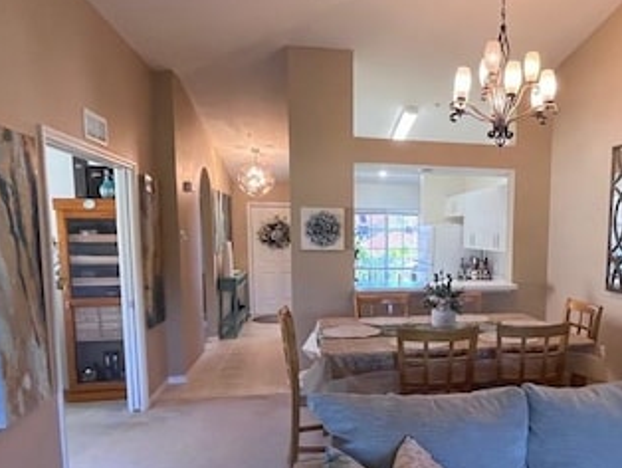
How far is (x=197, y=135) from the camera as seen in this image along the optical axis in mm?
6934

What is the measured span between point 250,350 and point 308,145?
328 cm

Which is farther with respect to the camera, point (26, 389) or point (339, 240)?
point (339, 240)

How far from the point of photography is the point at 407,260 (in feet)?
33.1

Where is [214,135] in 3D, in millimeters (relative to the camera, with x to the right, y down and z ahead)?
(-1202, -1303, 8205)

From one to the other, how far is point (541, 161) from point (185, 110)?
371 centimetres

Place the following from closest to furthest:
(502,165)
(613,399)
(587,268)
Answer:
(613,399)
(587,268)
(502,165)

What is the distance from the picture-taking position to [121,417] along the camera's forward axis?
4697 mm

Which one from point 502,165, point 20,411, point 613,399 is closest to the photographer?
point 613,399

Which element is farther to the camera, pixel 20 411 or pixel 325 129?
pixel 325 129

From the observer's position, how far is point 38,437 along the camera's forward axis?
10.2 ft

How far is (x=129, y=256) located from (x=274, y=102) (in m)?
2.55

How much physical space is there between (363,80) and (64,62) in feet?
9.21

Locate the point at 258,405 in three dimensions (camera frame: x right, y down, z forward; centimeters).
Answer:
(-41, 148, 477)

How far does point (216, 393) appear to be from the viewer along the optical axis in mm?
5254

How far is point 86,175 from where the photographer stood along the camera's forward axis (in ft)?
17.1

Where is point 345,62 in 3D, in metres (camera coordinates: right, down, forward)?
(0.36, -1.47, 4.97)

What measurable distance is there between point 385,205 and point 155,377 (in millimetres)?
5772

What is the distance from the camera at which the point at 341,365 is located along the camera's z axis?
121 inches

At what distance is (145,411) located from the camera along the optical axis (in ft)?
15.7

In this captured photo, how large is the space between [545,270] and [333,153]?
8.25 ft

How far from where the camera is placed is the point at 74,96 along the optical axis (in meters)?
3.80

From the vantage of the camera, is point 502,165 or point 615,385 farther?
point 502,165
